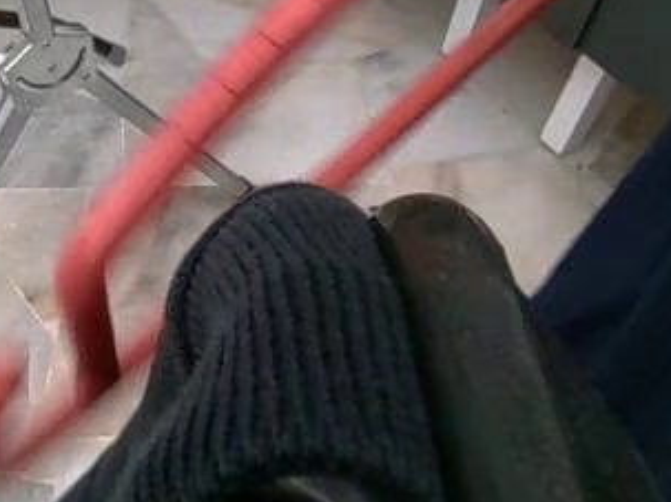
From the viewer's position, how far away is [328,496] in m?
0.075

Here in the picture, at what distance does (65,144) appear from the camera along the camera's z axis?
101.8 centimetres

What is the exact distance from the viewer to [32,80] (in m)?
0.698

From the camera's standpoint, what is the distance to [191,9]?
3.971 feet

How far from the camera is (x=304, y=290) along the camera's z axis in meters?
0.072

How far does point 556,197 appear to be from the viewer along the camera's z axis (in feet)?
3.598

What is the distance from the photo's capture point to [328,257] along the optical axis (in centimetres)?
7.3

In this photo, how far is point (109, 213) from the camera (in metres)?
0.121
